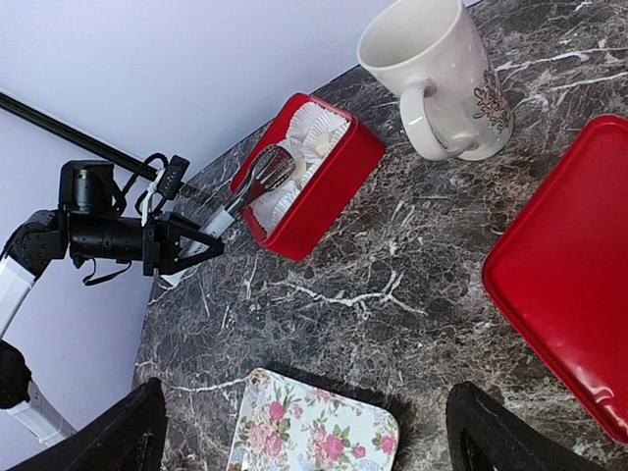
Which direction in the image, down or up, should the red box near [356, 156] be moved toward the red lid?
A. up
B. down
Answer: B.
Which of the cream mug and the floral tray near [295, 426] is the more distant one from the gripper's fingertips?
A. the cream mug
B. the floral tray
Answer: B.
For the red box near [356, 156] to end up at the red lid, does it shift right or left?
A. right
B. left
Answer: A.
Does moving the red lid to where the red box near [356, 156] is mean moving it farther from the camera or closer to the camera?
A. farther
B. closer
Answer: A.
